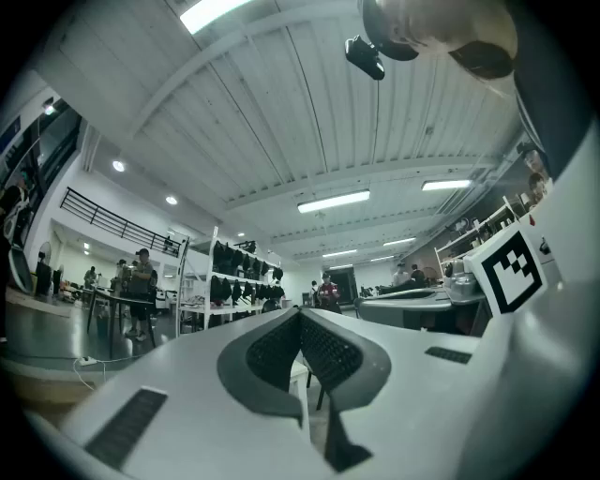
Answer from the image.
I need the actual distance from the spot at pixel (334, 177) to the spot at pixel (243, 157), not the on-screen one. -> A string stretched from the spot at pixel (334, 177) to the spot at pixel (243, 157) would measure 1.37 metres.
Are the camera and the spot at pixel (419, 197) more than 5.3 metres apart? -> no
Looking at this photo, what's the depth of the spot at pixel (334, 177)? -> The depth of the spot at pixel (334, 177) is 2.06 metres.
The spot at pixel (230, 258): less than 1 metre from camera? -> no
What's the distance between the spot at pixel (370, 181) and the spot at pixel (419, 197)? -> Measured in 3D, the distance from the spot at pixel (370, 181) to the spot at pixel (419, 197) is 1.66 metres.
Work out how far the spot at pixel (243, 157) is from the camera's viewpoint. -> The distance between the camera and the spot at pixel (243, 157) comes out to 1.73 metres.
